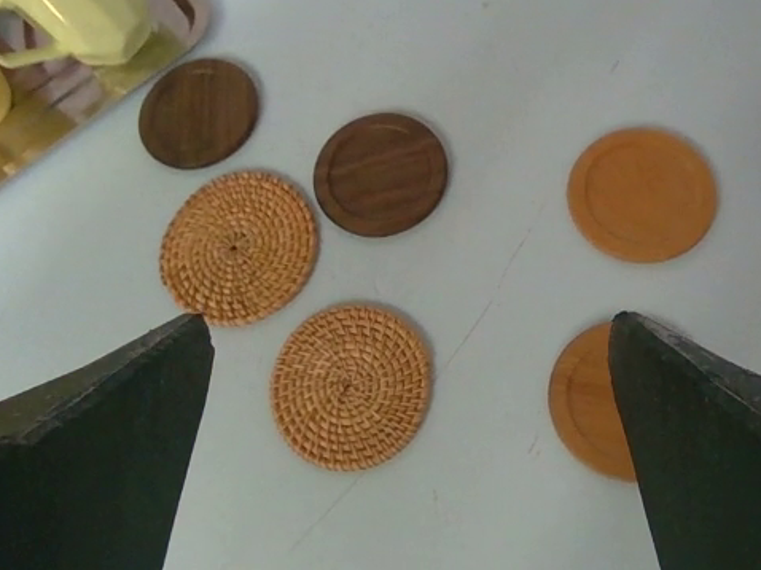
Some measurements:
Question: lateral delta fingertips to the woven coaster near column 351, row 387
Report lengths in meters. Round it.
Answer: left 0.04 metres

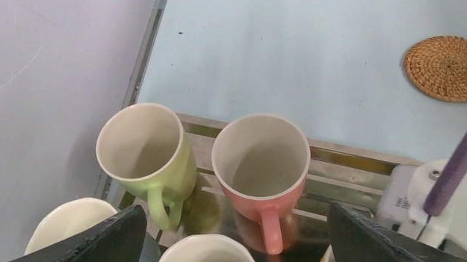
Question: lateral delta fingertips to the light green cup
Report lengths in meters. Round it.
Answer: left 0.10 metres

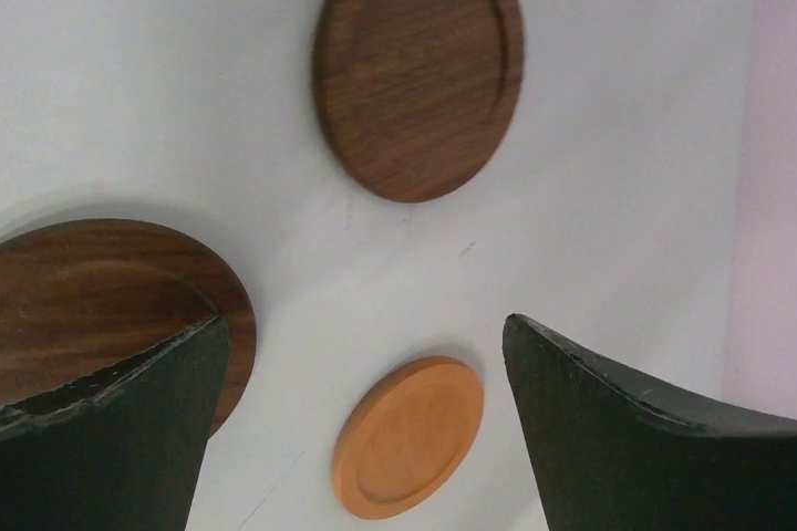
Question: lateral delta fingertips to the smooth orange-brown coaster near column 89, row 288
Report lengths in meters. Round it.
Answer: left 0.07 metres

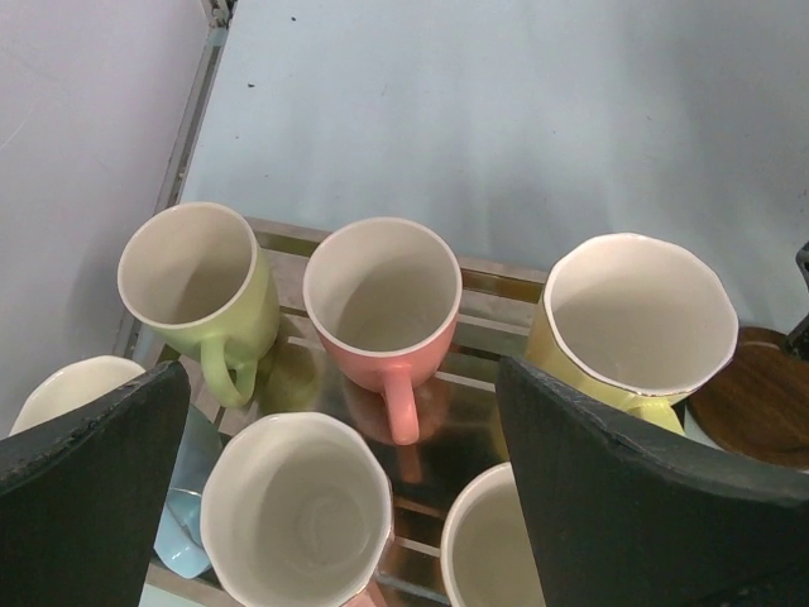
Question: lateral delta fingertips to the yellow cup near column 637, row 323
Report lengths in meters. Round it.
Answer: right 0.16 metres

